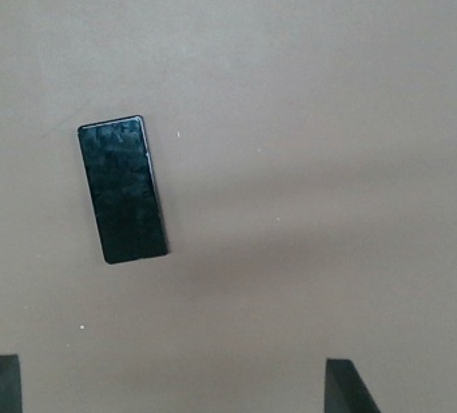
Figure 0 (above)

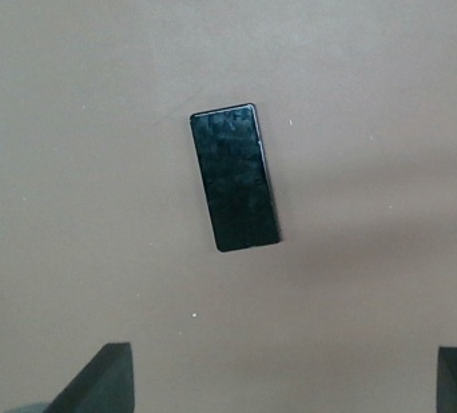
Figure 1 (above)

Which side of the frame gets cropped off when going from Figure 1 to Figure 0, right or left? Left.
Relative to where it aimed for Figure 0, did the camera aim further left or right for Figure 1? Left.
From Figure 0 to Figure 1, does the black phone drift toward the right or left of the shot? Right.
